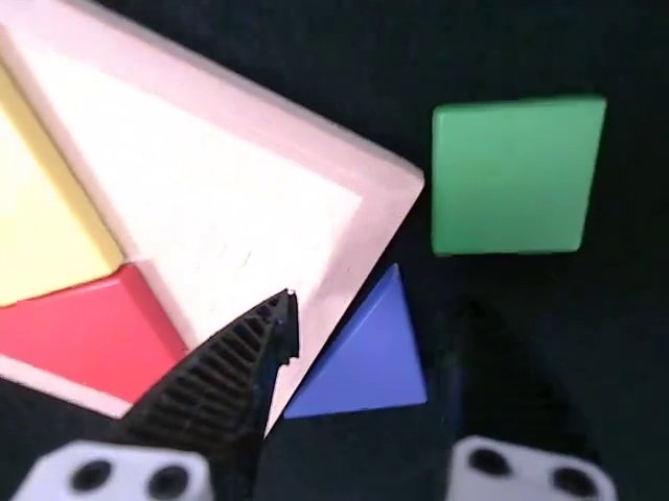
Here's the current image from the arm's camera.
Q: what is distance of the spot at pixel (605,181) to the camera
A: 0.119 m
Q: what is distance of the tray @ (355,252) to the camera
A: 0.130 m
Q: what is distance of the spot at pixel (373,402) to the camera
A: 0.154 m
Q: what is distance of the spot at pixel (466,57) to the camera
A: 0.107 m
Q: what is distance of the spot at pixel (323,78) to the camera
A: 0.111 m
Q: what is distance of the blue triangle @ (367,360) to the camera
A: 0.145 m
